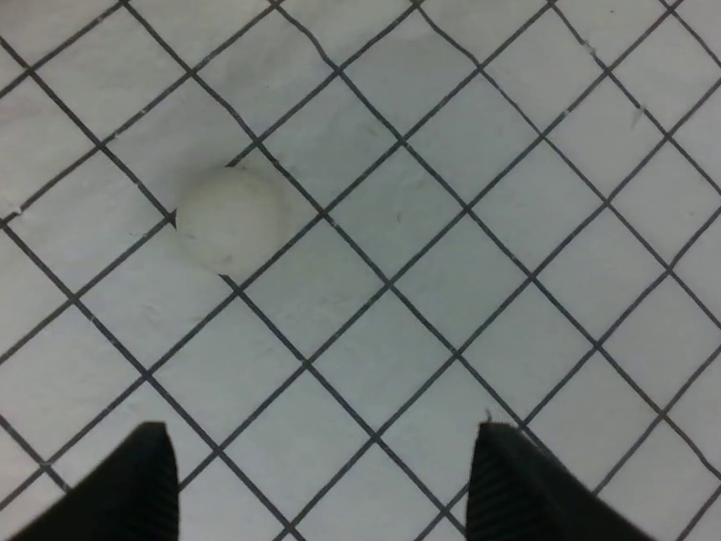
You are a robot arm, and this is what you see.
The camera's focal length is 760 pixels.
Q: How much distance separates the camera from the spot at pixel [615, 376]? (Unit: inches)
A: 12.9 inches
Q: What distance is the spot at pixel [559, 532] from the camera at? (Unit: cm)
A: 8.5 centimeters
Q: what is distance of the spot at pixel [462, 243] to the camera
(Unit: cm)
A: 32.2 centimeters
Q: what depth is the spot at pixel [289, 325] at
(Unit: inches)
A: 11.7 inches
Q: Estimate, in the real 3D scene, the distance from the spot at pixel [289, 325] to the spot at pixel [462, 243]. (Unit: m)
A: 0.081 meters
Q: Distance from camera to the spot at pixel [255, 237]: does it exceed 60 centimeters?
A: no
